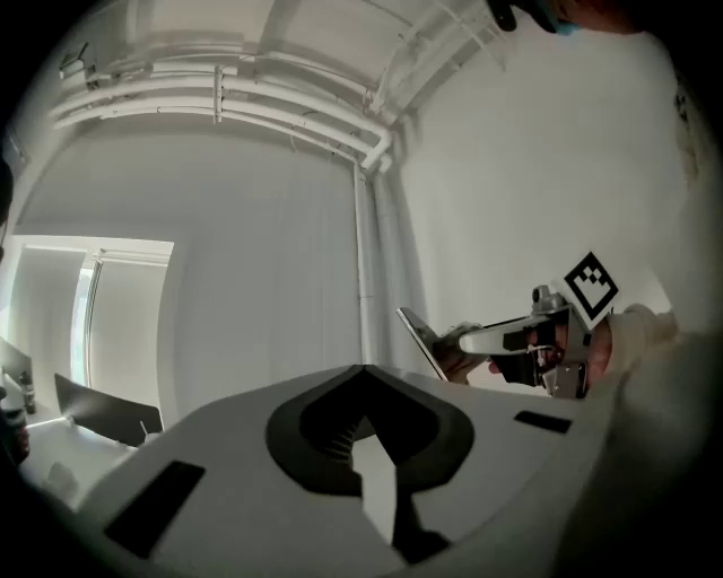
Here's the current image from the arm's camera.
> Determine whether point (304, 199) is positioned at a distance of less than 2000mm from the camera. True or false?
True.
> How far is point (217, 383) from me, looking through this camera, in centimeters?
57.4cm.
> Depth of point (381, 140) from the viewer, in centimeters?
112.5cm.
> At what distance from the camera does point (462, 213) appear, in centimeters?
104.2cm.
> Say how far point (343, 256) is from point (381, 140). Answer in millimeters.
1027mm.
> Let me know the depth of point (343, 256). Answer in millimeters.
1102mm.
